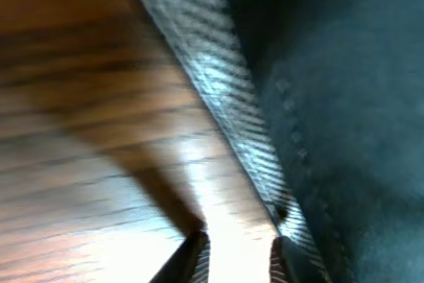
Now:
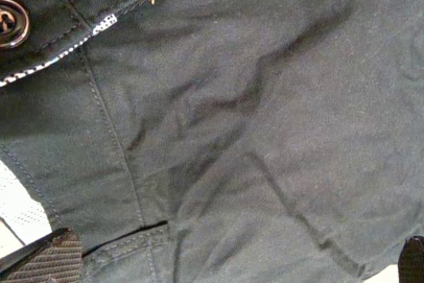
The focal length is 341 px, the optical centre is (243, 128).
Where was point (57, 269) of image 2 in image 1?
on the gripper
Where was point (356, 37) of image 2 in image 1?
out of view
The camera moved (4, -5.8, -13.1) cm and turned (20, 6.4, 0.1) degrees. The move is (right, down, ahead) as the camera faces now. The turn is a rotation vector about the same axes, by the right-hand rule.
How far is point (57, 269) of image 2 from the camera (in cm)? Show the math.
In image 1: it moves with the camera, so can't triangulate
Depth ~ 8.5 cm
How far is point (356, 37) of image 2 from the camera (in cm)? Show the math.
In image 1: out of view, so can't triangulate
Depth ~ 17.2 cm
